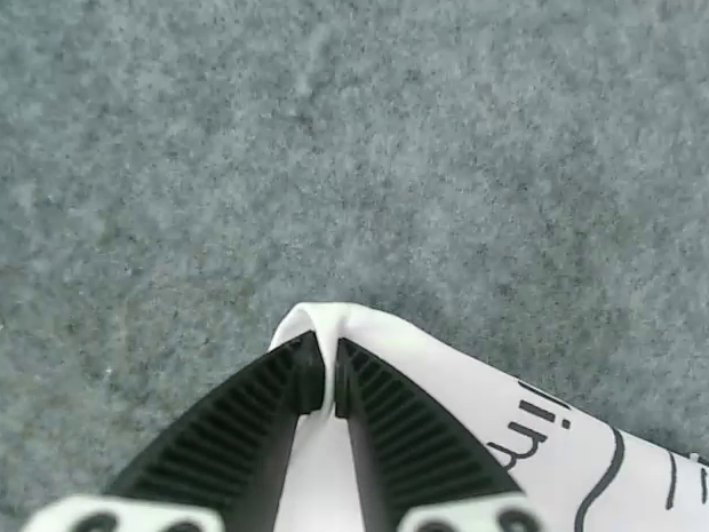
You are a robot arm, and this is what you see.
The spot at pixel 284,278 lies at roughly 165 millimetres from the camera.
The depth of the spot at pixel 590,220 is 181 millimetres.
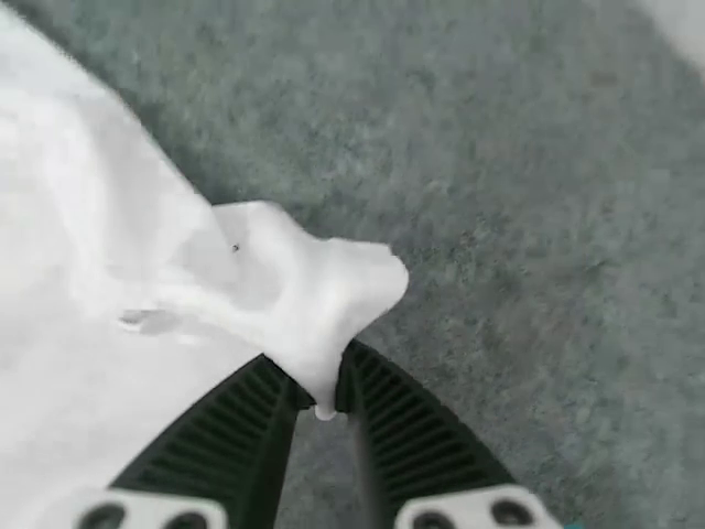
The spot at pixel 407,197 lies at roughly 228 millimetres from the camera.
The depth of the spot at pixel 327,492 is 211 millimetres.
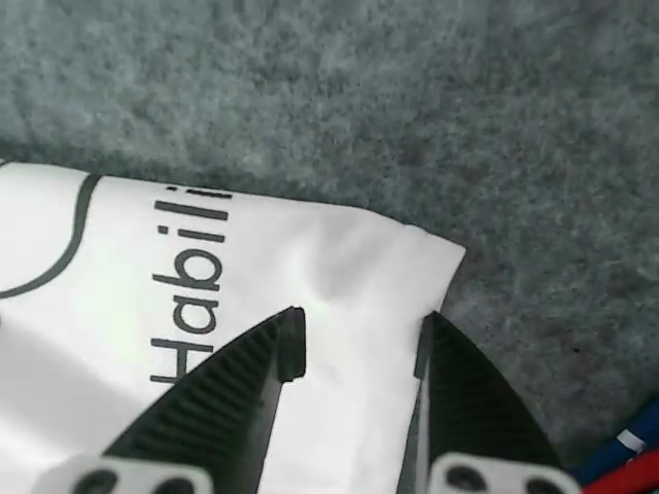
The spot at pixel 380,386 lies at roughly 153 millimetres from the camera.
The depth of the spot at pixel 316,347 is 147 millimetres.
